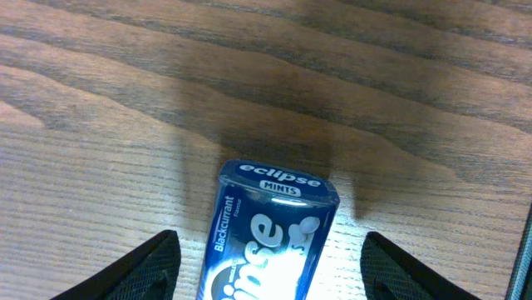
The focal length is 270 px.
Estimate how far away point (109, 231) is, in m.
0.116
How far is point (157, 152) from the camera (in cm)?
10.5
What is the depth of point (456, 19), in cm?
8.7
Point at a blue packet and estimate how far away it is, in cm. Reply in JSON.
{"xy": [276, 207], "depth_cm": 8.2}
